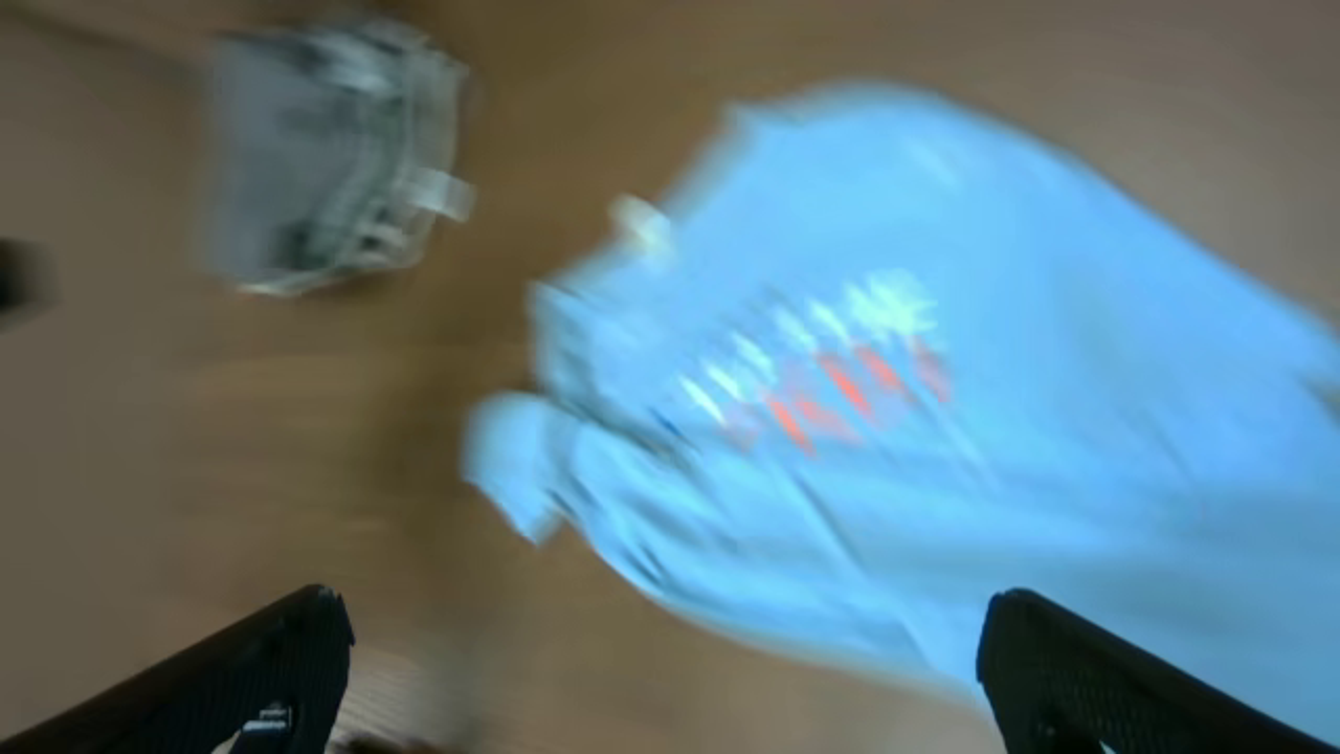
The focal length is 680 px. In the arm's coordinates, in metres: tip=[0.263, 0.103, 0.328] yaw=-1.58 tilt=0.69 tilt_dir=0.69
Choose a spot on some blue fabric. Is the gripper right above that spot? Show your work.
Blue fabric: pixel (1062, 438)
Where the gripper would land: (939, 476)
Offset right in the picture ≈ 0.065 m
Offset up in the picture ≈ 0.024 m
Picture right, in the arm's axes = (cos(yaw), sin(yaw)) = (cos(-1.58), sin(-1.58)) = (-0.009, -1.000)
Picture up, in the arm's axes = (-sin(yaw), cos(yaw)) = (1.000, -0.009)
Move = offset right × picture right + offset up × picture up = 0.065 × (-0.009, -1.000) + 0.024 × (1.000, -0.009) = (0.023, -0.065) m
New position = tip + move = (0.263, 0.103) + (0.023, -0.065) = (0.286, 0.038) m
Distance to move = √(0.023² + (-0.065)²) = 0.069 m
Lined up (within 0.02 m)? 0.069 ≥ 0.02, so no
